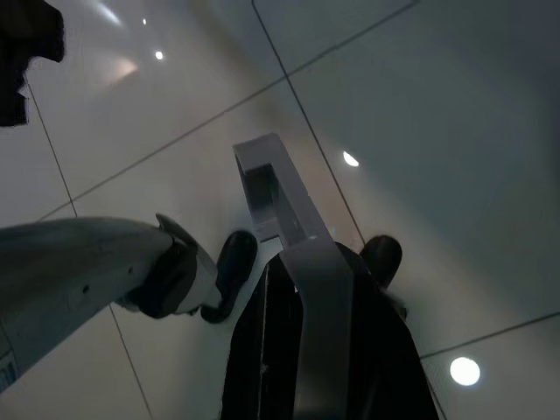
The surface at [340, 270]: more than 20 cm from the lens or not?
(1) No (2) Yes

(1) No

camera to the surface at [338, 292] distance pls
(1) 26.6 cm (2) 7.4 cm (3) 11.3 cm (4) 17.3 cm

(2) 7.4 cm

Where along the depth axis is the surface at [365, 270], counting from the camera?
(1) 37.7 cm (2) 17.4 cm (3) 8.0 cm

(3) 8.0 cm

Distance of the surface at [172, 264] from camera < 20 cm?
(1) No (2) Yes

(1) No

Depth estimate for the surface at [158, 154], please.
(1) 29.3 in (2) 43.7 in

(1) 29.3 in

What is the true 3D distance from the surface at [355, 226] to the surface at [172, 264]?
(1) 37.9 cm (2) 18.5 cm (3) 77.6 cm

(1) 37.9 cm

